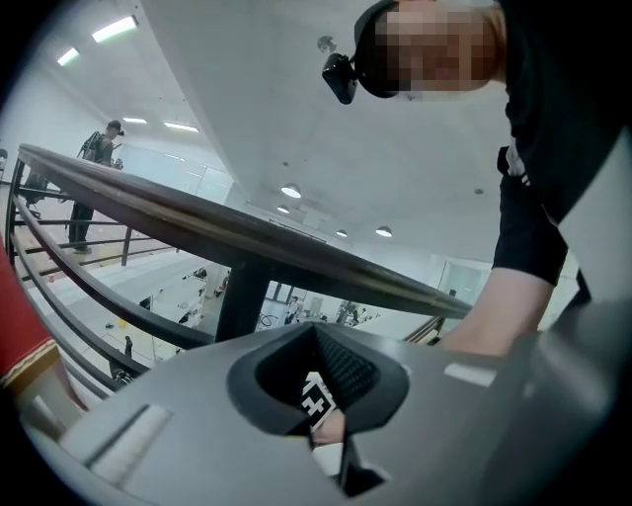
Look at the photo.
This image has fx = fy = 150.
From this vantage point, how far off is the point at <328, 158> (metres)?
The depth of the point at <328, 158> is 3.333 metres.

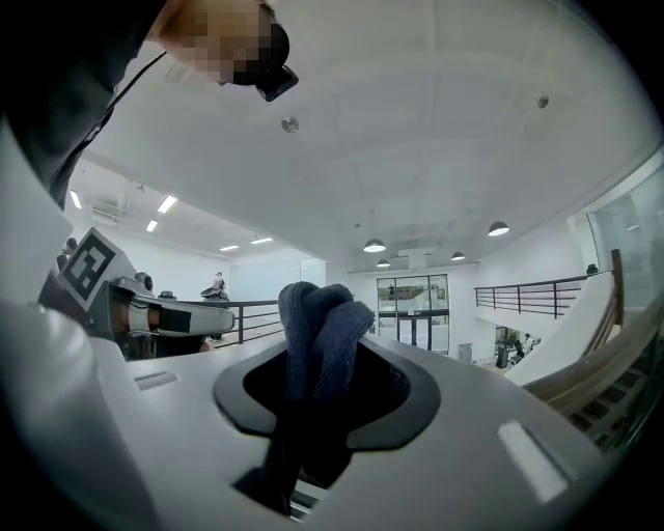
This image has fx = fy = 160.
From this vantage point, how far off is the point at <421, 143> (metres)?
The depth of the point at <421, 143> is 1.961 metres.

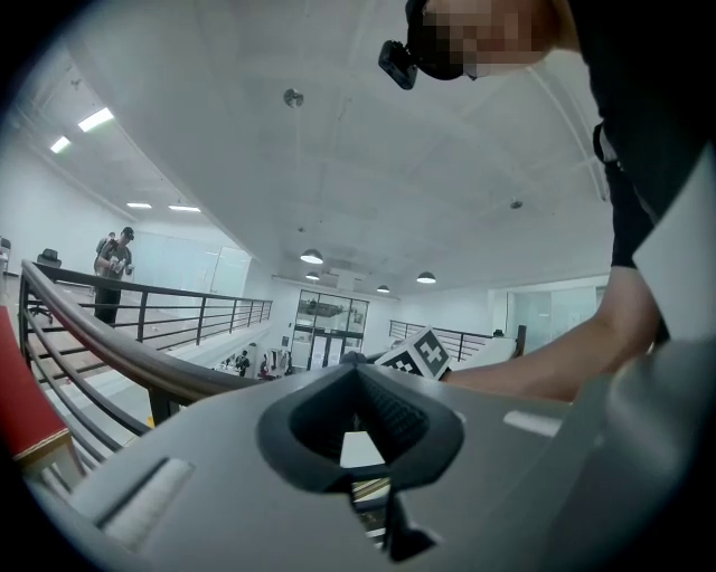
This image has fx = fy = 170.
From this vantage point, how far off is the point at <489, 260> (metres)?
The depth of the point at <489, 260> is 3.400 metres.

